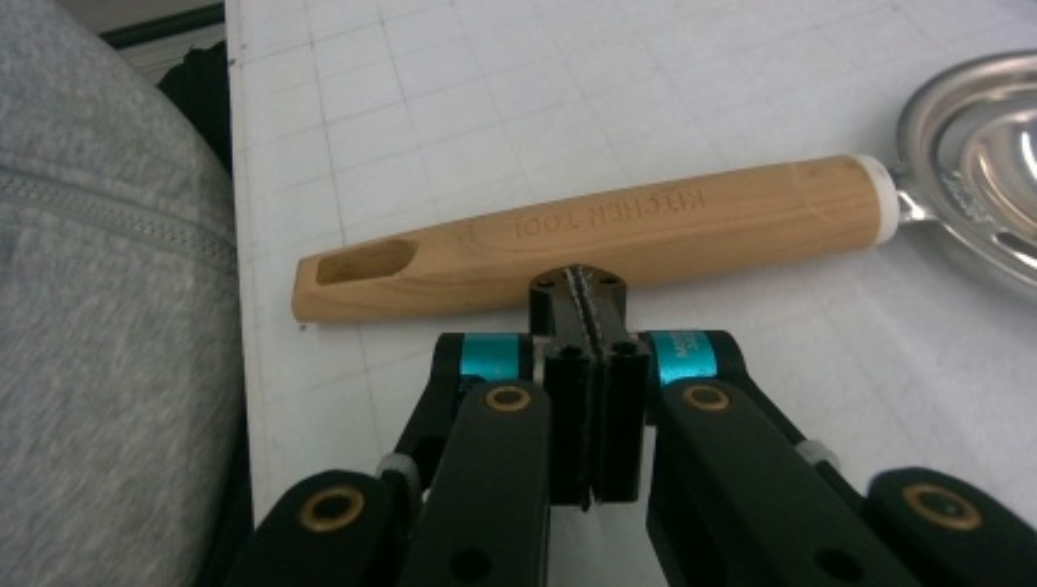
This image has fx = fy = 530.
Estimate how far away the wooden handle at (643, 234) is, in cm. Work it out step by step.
True span ≈ 13.0 cm
Opposite edges: (293, 293), (894, 193)
Span in the image = √((894 - 293)² + (293 - 193)²) = 609 px
Distance from the camera = focal length × true span / span in the image = 530 × 13.0 / 609 = 11.3 cm
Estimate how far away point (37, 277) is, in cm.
15.4
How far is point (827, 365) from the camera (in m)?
0.103
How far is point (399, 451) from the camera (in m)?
0.071
